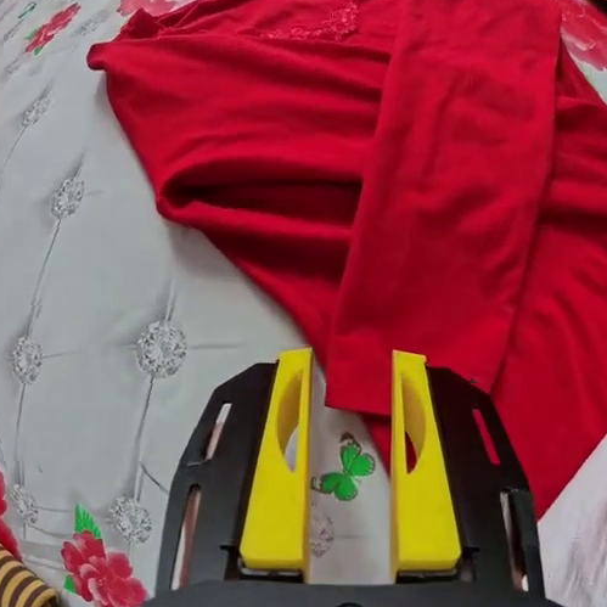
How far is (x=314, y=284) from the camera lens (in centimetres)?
16.7

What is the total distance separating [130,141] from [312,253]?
14.5cm

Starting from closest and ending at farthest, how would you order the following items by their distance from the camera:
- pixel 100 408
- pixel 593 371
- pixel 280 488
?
pixel 280 488 < pixel 593 371 < pixel 100 408

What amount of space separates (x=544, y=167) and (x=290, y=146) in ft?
0.458

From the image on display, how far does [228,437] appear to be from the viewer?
8.4 cm

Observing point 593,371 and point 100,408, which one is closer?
point 593,371

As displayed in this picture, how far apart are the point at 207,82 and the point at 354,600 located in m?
0.245

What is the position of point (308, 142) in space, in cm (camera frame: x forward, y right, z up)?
(17.5, 0.1, 8.6)

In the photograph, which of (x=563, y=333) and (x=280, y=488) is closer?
(x=280, y=488)

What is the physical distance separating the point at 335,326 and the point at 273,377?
0.066 m

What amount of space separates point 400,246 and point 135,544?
0.226m

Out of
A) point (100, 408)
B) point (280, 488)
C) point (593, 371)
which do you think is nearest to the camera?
point (280, 488)

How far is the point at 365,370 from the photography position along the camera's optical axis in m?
0.159

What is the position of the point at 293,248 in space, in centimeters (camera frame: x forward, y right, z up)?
(16.9, -0.5, 2.7)

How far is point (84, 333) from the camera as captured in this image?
181mm

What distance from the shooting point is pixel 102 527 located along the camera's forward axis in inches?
6.41

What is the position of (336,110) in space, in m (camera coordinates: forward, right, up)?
(0.177, 0.015, 0.109)

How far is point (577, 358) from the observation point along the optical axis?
142 mm

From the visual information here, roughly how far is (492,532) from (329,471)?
10.9 centimetres

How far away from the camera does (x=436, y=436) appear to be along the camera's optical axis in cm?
7.9

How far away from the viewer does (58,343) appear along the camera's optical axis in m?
0.182

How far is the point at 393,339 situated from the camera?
16.1 cm
